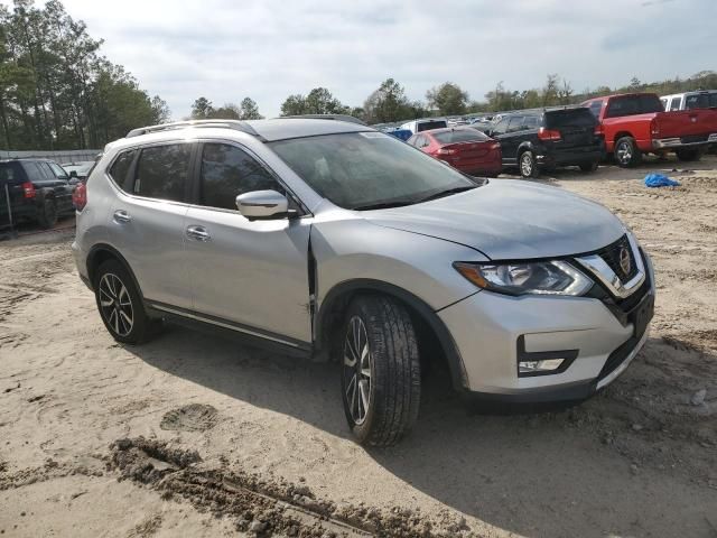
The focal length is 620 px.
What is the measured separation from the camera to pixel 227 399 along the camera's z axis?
4.09 metres

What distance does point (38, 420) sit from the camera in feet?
13.0

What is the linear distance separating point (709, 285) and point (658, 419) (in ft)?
9.46

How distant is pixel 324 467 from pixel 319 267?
3.45 ft

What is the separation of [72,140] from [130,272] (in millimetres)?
73471

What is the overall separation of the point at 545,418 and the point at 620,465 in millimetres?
559

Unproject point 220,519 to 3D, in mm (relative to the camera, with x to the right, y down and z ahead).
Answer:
(-634, 1147, 2836)

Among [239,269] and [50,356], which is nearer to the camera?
[239,269]

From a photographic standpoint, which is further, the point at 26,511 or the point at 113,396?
the point at 113,396

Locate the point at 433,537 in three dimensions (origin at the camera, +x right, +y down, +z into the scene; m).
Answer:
(0.32, 1.14, 2.62)

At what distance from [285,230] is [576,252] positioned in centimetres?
160

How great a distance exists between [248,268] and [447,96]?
7707cm

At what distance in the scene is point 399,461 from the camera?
3207 millimetres

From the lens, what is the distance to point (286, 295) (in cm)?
360

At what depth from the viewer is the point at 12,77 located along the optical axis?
49.0 meters

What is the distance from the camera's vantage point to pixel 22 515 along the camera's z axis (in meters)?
2.99

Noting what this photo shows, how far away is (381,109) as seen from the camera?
241 ft

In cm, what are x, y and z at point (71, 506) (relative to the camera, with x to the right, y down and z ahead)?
(-141, 116, 303)

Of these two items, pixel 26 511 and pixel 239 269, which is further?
pixel 239 269

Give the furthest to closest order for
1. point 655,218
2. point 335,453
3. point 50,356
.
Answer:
1. point 655,218
2. point 50,356
3. point 335,453

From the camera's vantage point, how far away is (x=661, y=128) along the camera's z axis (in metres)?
14.7

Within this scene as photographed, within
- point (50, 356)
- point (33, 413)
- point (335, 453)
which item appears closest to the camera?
point (335, 453)

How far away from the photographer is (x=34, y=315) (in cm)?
645
